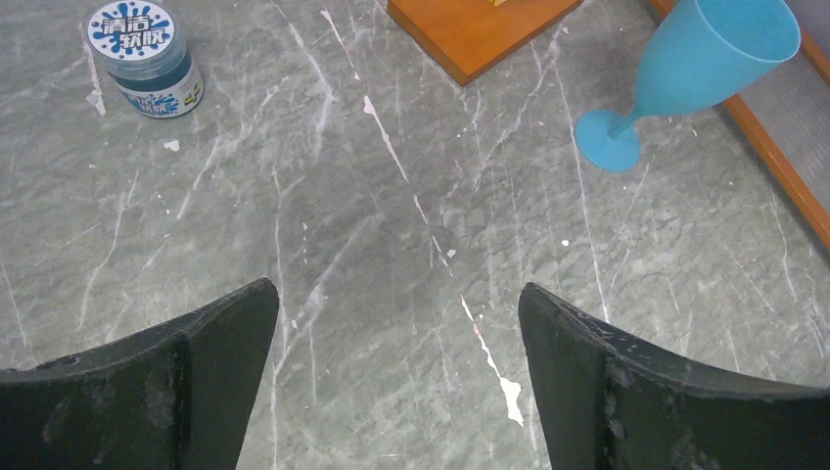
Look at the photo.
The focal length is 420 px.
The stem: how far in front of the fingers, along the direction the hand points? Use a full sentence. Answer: The forward distance from the fingertips along the approach axis to the stem is 10.8 inches.
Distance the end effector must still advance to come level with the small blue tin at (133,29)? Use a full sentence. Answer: Along the gripper's pointing direction, the small blue tin lies ahead of the fingertips by 9.3 inches.
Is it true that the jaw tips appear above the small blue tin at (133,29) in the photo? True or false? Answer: False.
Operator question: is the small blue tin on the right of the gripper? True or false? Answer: False.
